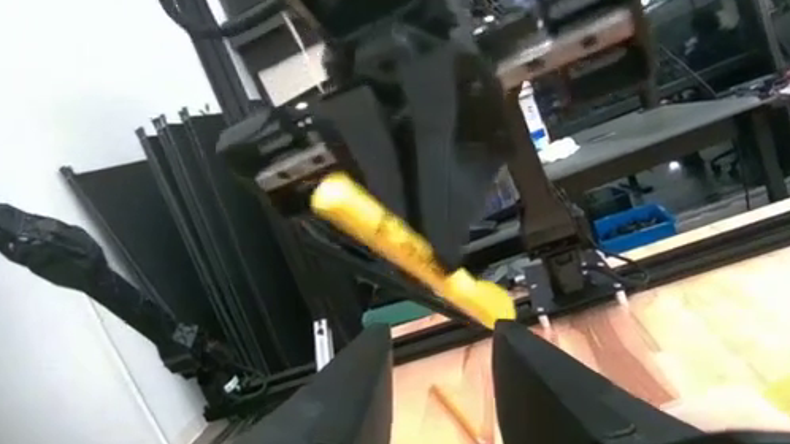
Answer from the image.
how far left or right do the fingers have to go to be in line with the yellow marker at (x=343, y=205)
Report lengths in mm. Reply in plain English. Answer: 23 mm to the left, approximately.
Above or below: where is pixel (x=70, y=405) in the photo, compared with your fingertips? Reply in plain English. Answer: Pixel (x=70, y=405) appears below the fingertips in the photo.
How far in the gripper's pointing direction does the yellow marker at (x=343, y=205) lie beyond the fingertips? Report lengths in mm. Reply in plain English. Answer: 26 mm.
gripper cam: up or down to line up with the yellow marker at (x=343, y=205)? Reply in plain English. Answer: The gripper should go up.
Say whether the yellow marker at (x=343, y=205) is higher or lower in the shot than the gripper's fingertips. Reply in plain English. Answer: In the shot, the yellow marker at (x=343, y=205) appears higher than the gripper's fingertips.
